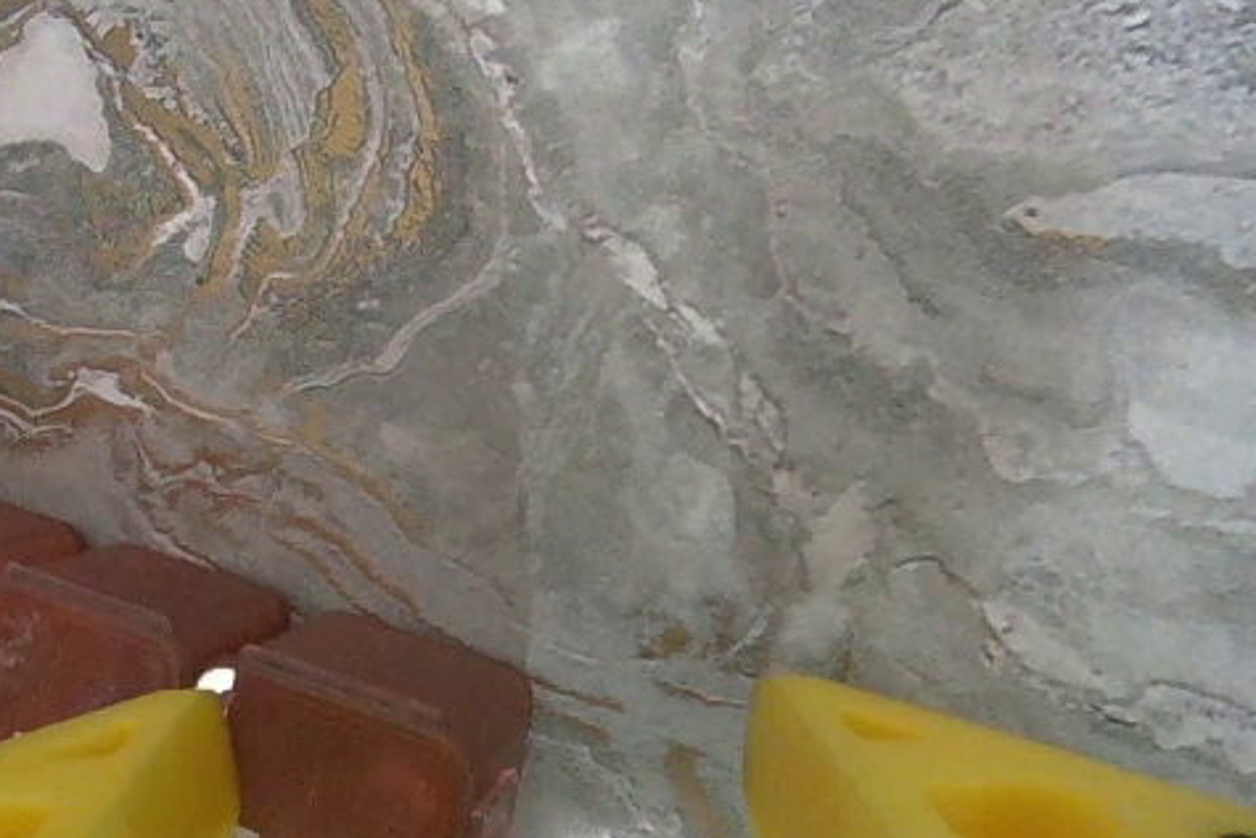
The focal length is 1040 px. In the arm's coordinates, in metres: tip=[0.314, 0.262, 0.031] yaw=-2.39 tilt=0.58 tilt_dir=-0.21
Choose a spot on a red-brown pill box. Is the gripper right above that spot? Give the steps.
Red-brown pill box: at (358, 791)
Where the gripper would land: (489, 732)
Error right in the picture ≈ -0.010 m
Error up in the picture ≈ -0.005 m
Picture right, in the arm's axes = (cos(yaw), sin(yaw)) = (cos(-2.39), sin(-2.39)) = (-0.731, -0.683)
Picture up, in the arm's axes = (-sin(yaw), cos(yaw)) = (0.683, -0.731)
Move = error right * picture right + error up * picture up = -0.010 * (-0.731, -0.683) + (-0.005) * (0.683, -0.731) = (0.004, 0.010) m
Goal = tip + move = (0.314, 0.262) + (0.004, 0.010) = (0.318, 0.272) m
Distance to move = sqrt(0.004^2 + 0.010^2) = 0.011 m
Lined up (within 0.02 m)? 0.011 < 0.02, so yes
